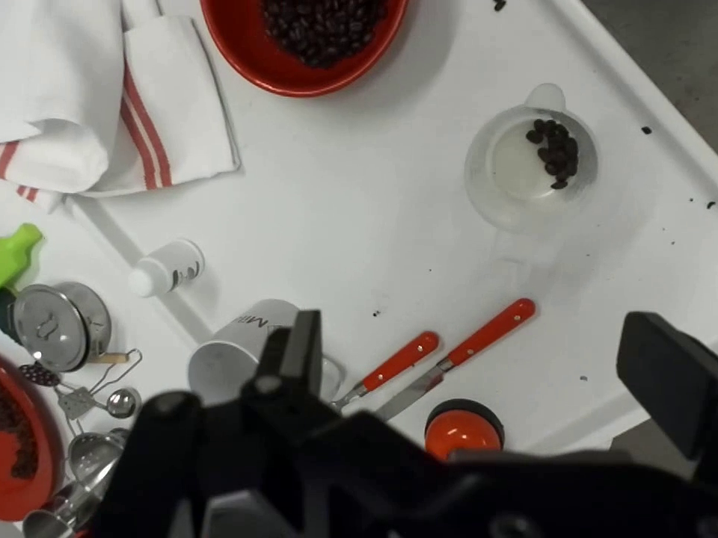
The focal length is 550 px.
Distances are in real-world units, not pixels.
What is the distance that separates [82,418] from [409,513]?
2.239ft

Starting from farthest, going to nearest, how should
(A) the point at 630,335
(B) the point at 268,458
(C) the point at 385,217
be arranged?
(C) the point at 385,217 → (A) the point at 630,335 → (B) the point at 268,458

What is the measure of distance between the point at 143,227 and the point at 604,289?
16.84 inches

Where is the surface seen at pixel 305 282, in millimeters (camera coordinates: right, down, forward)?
(-50, 13, 513)

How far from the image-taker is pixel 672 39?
1036mm

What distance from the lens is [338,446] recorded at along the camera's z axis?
0.300 feet

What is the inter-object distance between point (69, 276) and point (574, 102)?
1.742ft

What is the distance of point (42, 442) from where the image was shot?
2.160 feet

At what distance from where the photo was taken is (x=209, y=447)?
10.4cm

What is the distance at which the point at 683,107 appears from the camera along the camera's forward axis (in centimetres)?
106.0

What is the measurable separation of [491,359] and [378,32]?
28.4cm

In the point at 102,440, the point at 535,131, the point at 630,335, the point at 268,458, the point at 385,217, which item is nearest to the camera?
the point at 268,458

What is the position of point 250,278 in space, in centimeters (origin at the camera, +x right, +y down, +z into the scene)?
(-10.4, 0.9, 52.9)

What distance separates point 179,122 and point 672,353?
17.91 inches

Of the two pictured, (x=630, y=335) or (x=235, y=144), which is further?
(x=235, y=144)

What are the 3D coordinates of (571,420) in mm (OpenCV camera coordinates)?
(183, 130, 470)

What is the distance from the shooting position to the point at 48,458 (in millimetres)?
664

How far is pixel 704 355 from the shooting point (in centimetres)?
13.0

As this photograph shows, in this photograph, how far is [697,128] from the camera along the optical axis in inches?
41.82

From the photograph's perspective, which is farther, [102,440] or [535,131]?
[102,440]

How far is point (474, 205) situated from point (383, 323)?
0.14 meters

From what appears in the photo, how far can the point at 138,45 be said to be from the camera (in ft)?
1.57
